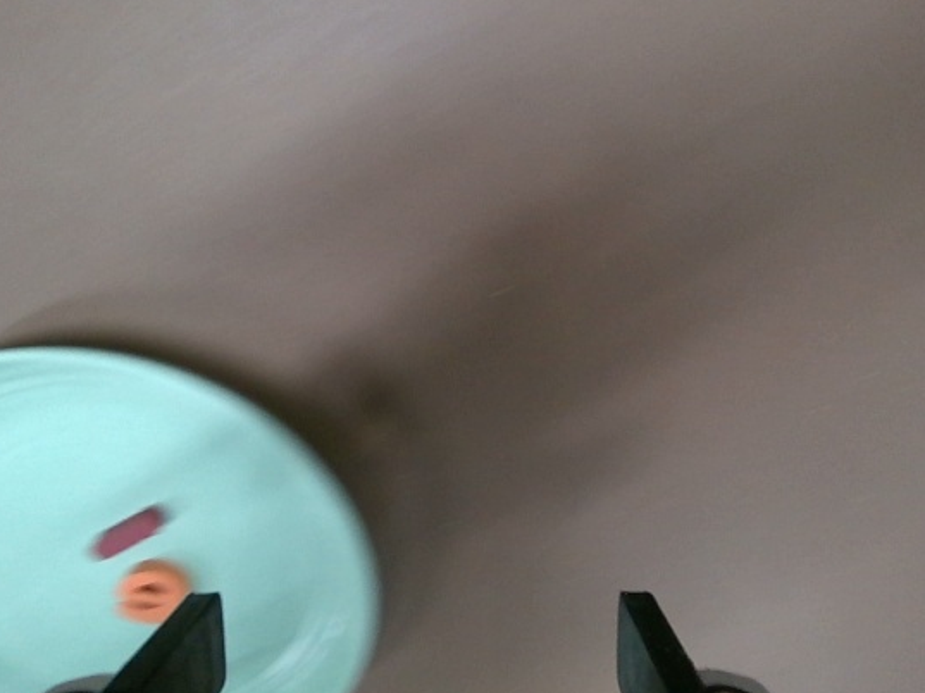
To aim directly at the round pale mint-green plate located at (43, 445), the end effector must shift, in its own camera frame, up.
In camera coordinates, the round pale mint-green plate located at (43, 445) has a depth of 0.23 m.
The horizontal offset in the image from the tool tip to the round pale mint-green plate located at (43, 445) is 0.14 m to the left.
